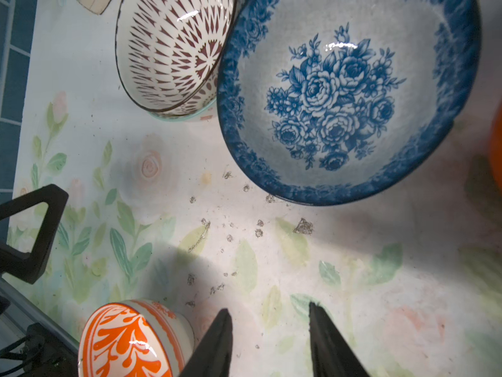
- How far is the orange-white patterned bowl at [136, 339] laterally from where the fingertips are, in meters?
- Left by 0.138 m.
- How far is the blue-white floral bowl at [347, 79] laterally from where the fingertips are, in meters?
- Right by 0.055 m.
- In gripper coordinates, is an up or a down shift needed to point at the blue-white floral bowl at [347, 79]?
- Up.
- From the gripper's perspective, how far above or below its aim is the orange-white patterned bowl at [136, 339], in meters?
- Down by 0.139 m.
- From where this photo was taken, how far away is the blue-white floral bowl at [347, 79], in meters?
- 0.146 m.
